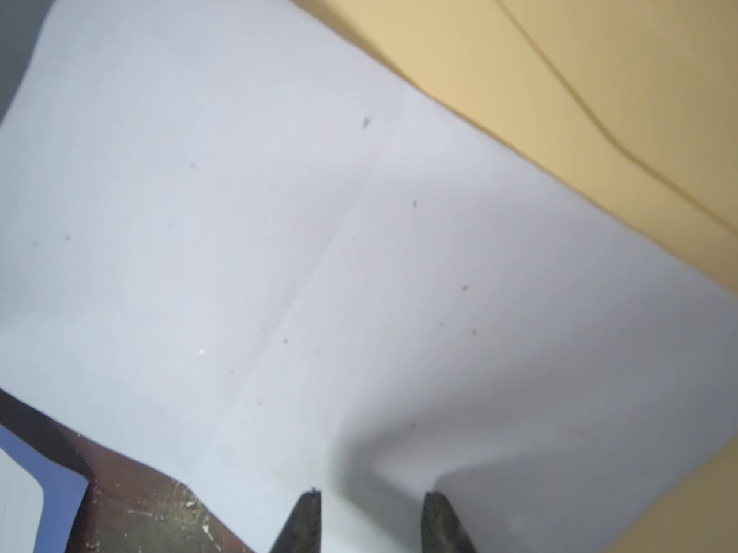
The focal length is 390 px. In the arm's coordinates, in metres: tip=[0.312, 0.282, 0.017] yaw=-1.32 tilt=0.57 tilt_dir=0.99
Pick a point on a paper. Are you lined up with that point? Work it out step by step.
Paper: at (247, 241)
Where the gripper would land: (383, 494)
Error right in the image ≈ -0.036 m
Error up in the image ≈ 0.063 m
Image right, in the arm's axes = (cos(yaw), sin(yaw)) = (cos(-1.32), sin(-1.32)) = (0.248, -0.969)
Image up, in the arm's axes = (-sin(yaw), cos(yaw)) = (0.969, 0.248)
Move = error right * image right + error up * image up = -0.036 * (0.248, -0.969) + 0.063 * (0.969, 0.248) = (0.052, 0.051) m
Target = tip + move = (0.312, 0.282) + (0.052, 0.051) = (0.364, 0.333) m
Distance to move = sqrt(0.052^2 + 0.051^2) = 0.073 m
Lined up (within 0.02 m)? 0.073 >= 0.02, so no
